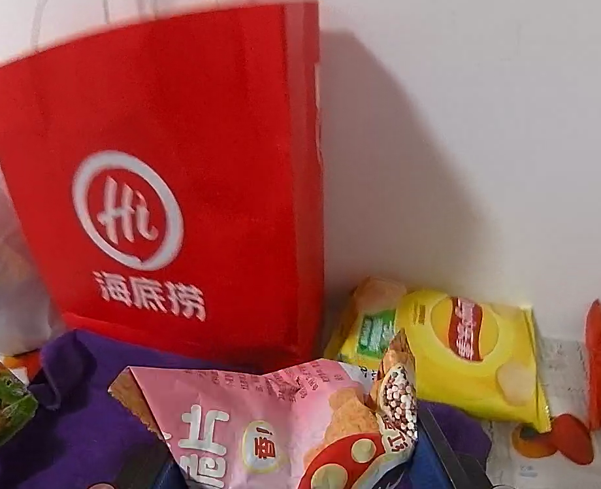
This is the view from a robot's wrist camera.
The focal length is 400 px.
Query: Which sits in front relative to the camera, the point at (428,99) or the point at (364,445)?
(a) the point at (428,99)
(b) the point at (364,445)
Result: b
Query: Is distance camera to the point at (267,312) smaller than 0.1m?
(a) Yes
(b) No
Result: b
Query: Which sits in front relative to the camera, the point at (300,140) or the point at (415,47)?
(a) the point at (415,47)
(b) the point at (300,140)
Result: b
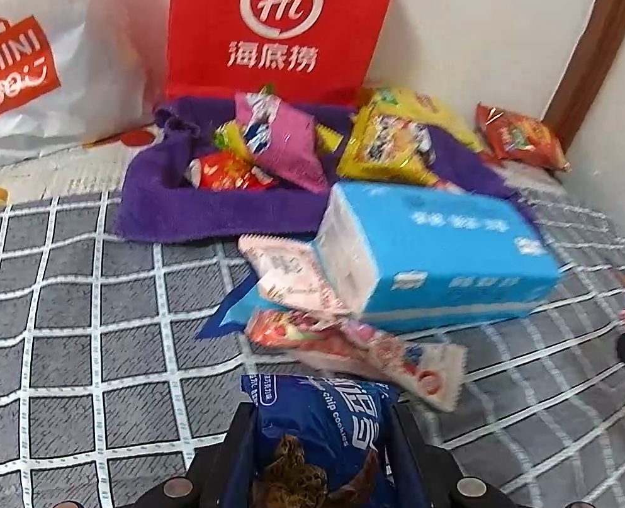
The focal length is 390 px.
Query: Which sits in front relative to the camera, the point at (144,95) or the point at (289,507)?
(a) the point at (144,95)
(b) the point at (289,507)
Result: b
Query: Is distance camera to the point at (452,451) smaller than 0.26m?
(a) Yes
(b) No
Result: a
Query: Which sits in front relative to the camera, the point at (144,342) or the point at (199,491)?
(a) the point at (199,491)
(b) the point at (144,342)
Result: a
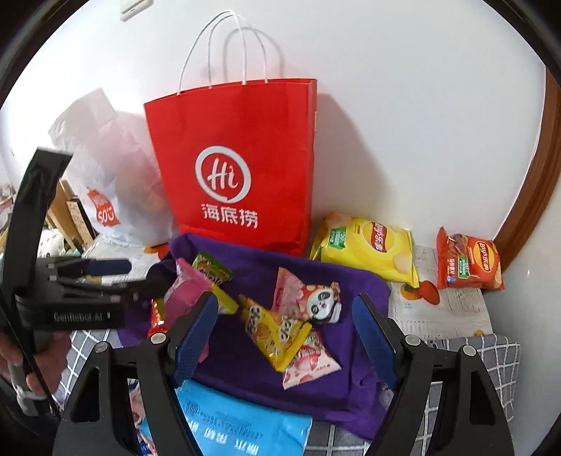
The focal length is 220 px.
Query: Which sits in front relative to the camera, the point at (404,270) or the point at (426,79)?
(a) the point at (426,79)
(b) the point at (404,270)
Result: a
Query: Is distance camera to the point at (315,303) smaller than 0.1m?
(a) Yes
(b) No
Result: b
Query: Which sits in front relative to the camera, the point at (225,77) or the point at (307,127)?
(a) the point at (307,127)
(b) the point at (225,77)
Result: a
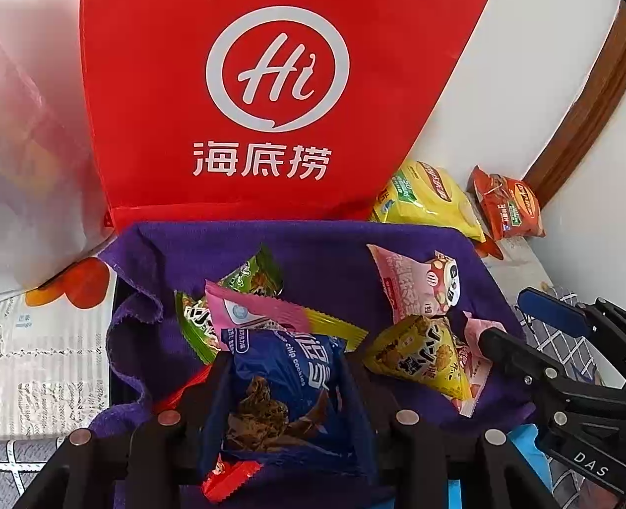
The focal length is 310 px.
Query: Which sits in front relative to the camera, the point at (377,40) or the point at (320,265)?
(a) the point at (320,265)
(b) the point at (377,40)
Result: b
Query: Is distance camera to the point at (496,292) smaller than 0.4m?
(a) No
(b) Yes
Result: b
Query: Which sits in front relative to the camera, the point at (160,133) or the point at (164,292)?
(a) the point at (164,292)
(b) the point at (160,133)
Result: b
